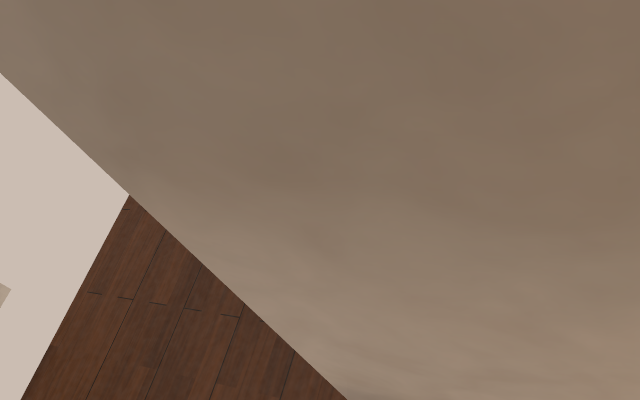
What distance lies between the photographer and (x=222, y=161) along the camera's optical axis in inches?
36.82

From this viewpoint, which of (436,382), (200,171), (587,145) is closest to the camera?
(587,145)

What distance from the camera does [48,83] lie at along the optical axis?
2.889 ft

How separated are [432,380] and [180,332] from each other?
1.872 meters

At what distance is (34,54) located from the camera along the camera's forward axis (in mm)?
823

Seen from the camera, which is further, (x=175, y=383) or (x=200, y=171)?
(x=175, y=383)

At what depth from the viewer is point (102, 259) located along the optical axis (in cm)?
372.9

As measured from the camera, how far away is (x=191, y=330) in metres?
3.167

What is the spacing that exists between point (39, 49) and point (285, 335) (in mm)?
1174

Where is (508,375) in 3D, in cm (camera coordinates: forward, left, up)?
(146.6, -49.3, -45.9)

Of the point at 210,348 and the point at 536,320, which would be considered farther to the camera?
the point at 210,348

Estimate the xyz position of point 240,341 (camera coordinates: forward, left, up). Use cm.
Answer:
(301.9, 42.8, -76.3)

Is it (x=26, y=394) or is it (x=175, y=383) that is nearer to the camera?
(x=175, y=383)

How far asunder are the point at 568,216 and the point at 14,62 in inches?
33.61

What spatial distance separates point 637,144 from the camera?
0.637m

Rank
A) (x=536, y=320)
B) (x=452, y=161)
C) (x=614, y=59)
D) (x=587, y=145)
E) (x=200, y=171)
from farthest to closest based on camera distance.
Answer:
1. (x=536, y=320)
2. (x=200, y=171)
3. (x=452, y=161)
4. (x=587, y=145)
5. (x=614, y=59)

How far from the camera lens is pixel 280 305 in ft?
4.939

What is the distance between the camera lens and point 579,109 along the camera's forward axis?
61.7 cm

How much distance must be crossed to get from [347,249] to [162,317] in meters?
2.479

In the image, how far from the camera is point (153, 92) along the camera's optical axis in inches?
32.29

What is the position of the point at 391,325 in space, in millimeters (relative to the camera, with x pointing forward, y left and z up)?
(1392, -178, -312)

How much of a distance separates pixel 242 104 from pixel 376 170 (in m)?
0.217

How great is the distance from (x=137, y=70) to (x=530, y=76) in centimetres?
51.8
